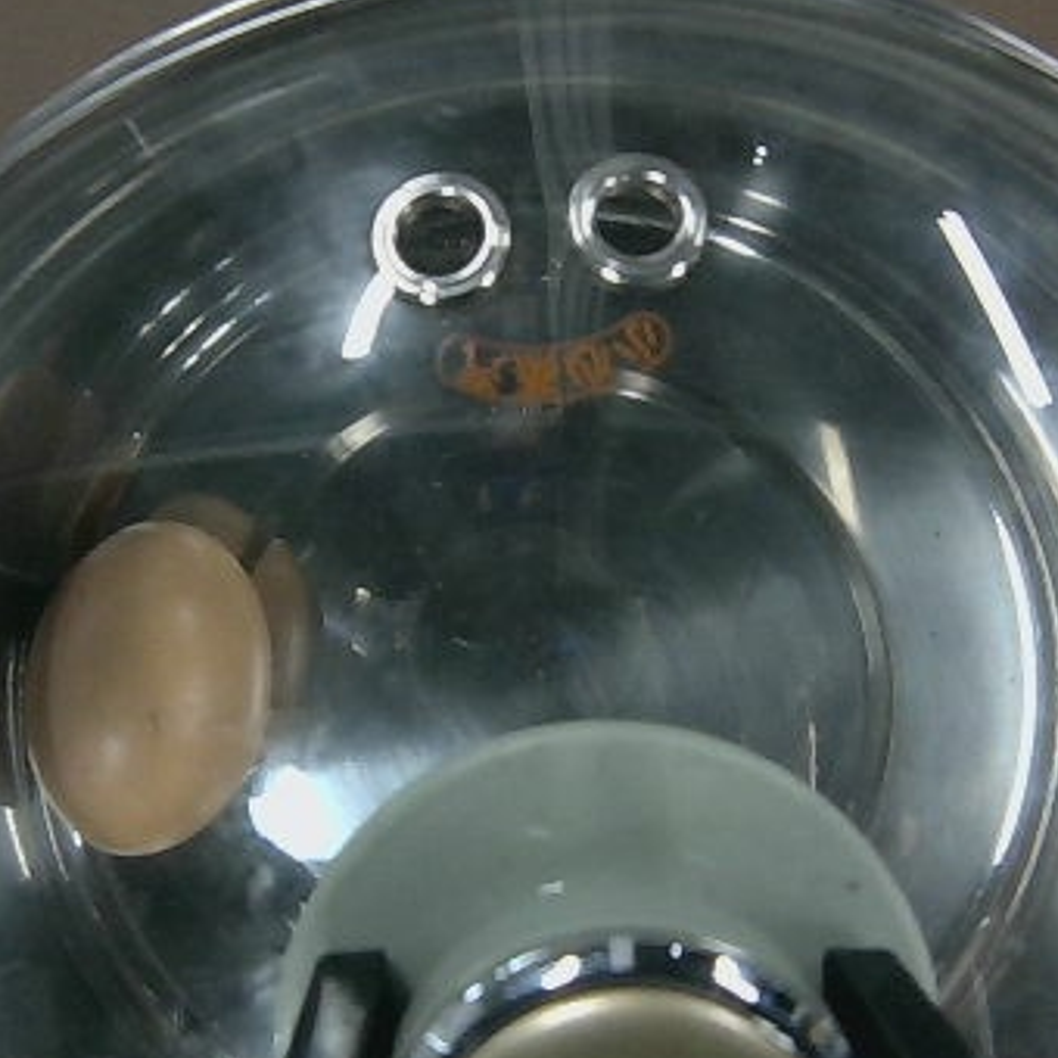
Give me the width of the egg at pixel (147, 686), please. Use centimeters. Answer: 4.0 cm
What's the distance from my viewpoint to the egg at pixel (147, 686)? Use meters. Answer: 0.243 m
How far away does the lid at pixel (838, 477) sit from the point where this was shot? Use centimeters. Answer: 27.0 cm
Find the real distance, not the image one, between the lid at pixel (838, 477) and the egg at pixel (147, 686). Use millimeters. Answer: 131 mm
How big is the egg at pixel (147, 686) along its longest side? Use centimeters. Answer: 5.7 cm
